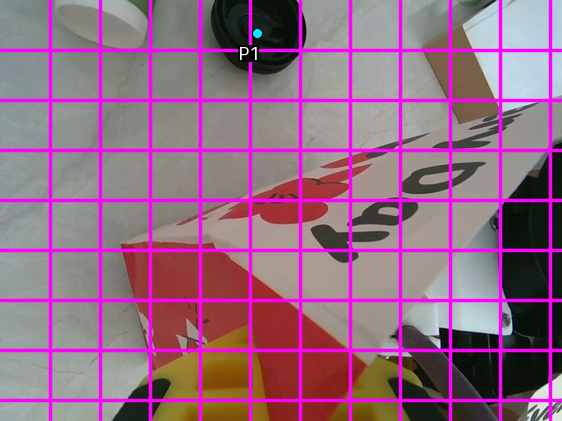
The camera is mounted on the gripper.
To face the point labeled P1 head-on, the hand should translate 0.02 m to the left and 0.08 m up.
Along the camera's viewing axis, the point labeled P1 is 0.33 m out.
